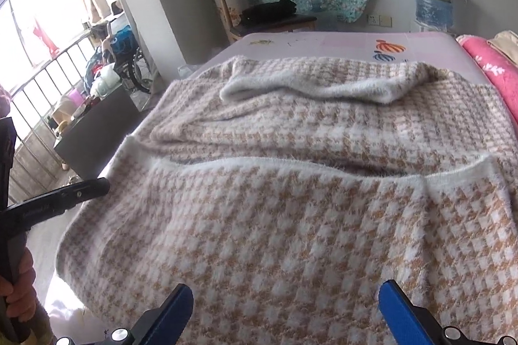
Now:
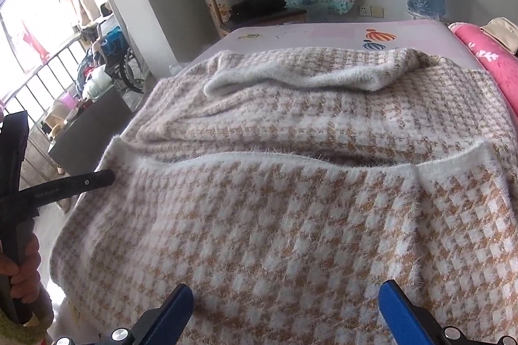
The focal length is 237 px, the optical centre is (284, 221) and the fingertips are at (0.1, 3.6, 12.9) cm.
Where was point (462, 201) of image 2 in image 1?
[466, 211]
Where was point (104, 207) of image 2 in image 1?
[116, 205]
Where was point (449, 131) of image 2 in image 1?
[456, 144]
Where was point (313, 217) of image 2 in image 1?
[329, 223]
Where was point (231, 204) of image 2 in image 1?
[250, 207]
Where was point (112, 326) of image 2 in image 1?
[123, 323]
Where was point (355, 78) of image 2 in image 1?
[369, 90]
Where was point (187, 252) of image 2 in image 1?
[207, 252]
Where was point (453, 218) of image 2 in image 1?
[458, 227]
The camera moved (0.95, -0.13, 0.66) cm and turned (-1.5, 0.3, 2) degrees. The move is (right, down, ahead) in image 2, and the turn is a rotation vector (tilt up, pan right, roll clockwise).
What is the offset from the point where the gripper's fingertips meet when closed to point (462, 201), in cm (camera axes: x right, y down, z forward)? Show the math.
In image 1: (466, 211)
Lens distortion: too large to triangulate
Estimated depth ~ 11.9 cm
Right of the camera ~ 11.3 cm
Down from the camera ~ -1.3 cm
Offset = (right, down, depth) - fingertips = (11.3, -1.3, 11.9) - (0.1, 3.6, 12.9) = (11.2, -4.9, -1.0) cm
Between the fingers? no
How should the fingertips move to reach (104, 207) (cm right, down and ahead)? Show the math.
In image 1: (116, 205)
Lens distortion: too large to triangulate
Estimated depth ~ 20.0 cm
Right of the camera ~ -19.4 cm
Down from the camera ~ -1.5 cm
Offset = (right, down, depth) - fingertips = (-19.4, -1.5, 20.0) - (0.1, 3.6, 12.9) = (-19.5, -5.1, 7.1) cm
Between the fingers? no
